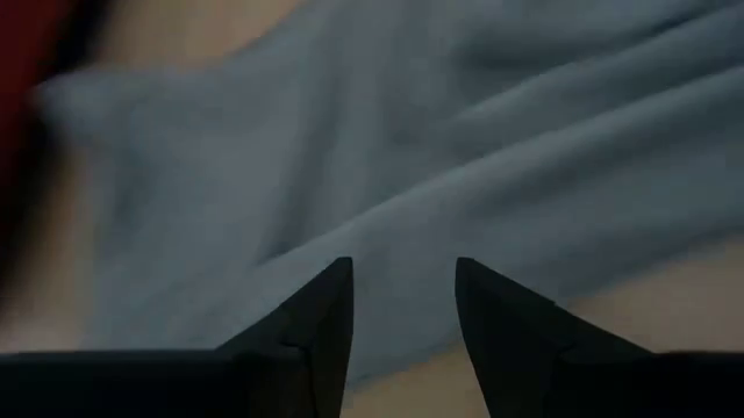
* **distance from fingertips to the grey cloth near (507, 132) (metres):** 0.084
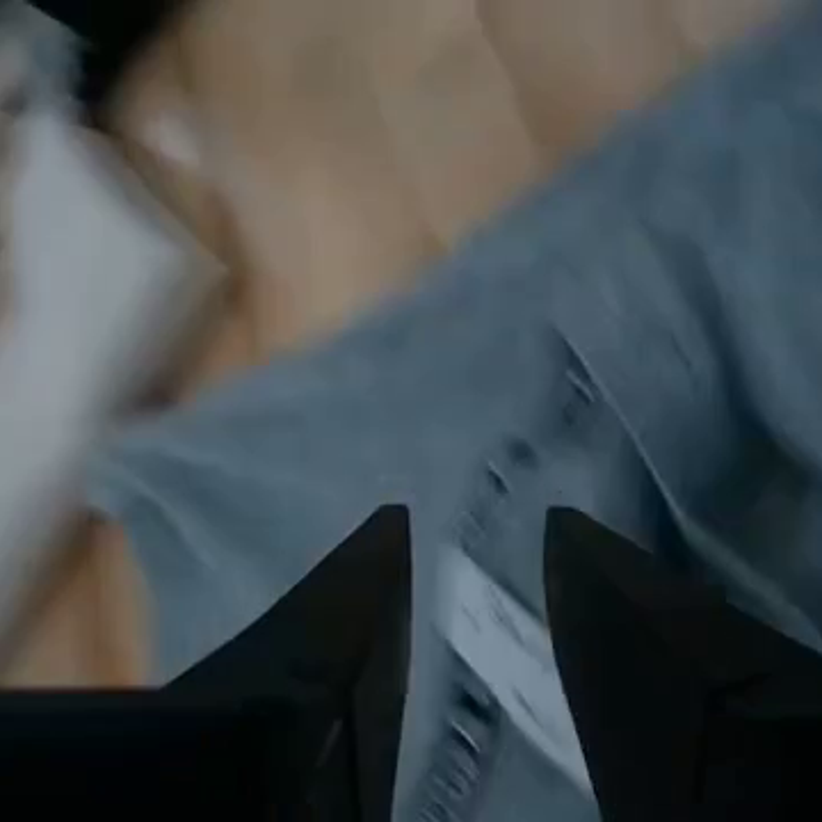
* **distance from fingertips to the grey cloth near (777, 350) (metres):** 0.099
